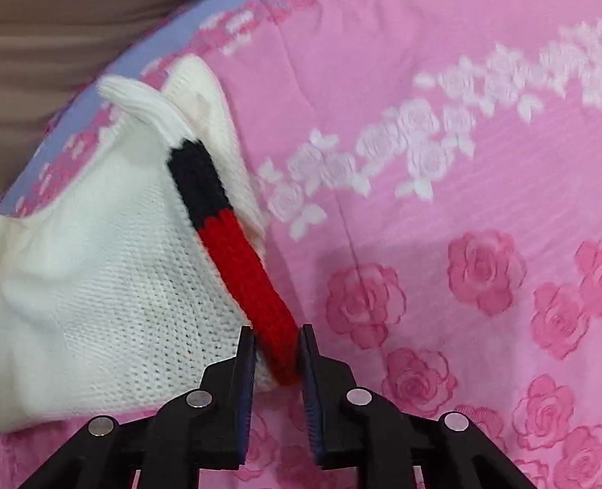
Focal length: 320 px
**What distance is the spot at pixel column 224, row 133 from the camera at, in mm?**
196mm

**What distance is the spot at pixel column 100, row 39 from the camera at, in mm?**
434mm

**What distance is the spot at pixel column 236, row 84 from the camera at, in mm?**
248mm

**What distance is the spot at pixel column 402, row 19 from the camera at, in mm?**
202mm

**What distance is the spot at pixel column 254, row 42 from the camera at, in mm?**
267mm

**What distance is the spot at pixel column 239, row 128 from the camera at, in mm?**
225mm

